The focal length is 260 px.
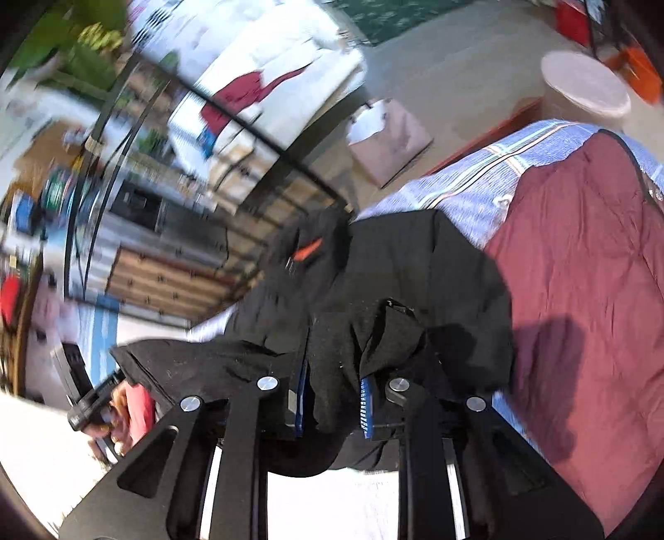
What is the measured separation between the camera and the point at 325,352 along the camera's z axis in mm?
95

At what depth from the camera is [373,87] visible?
1309mm

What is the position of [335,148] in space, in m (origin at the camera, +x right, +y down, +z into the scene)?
(0.032, -0.658, 1.304)

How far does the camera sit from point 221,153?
47.79 inches

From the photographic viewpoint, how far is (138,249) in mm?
917

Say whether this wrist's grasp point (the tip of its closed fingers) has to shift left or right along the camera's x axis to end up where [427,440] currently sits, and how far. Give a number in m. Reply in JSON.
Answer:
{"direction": "right", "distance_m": 0.024}

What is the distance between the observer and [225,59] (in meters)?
1.108

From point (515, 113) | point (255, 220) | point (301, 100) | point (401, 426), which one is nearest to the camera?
point (401, 426)

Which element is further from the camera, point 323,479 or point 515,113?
point 515,113

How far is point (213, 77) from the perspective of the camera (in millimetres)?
1165

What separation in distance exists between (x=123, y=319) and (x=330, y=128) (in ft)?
5.584

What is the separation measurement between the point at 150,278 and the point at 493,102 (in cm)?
187.1

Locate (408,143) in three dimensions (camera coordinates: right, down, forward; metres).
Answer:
(0.317, -0.501, 0.906)

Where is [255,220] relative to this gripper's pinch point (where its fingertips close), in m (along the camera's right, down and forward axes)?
(-0.462, -0.326, 1.385)

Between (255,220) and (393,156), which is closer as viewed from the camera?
(393,156)

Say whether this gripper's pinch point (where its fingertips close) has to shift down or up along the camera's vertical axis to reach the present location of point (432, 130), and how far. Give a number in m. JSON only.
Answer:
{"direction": "up", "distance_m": 0.655}

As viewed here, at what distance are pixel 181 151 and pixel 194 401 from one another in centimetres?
177.8

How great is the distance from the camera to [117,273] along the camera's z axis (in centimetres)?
96.6

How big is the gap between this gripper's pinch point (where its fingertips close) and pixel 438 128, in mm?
1161

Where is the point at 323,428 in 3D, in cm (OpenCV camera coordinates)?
(-0.2, 5.9, 8.0)

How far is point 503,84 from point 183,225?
78.66 inches

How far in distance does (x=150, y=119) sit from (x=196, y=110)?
605 millimetres

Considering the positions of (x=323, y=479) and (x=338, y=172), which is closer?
(x=323, y=479)

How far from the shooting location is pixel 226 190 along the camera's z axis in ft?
4.224

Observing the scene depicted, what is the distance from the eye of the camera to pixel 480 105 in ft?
2.755

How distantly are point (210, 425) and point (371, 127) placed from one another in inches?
40.08

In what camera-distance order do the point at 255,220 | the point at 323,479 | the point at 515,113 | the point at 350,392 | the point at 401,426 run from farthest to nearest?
the point at 255,220, the point at 515,113, the point at 323,479, the point at 350,392, the point at 401,426
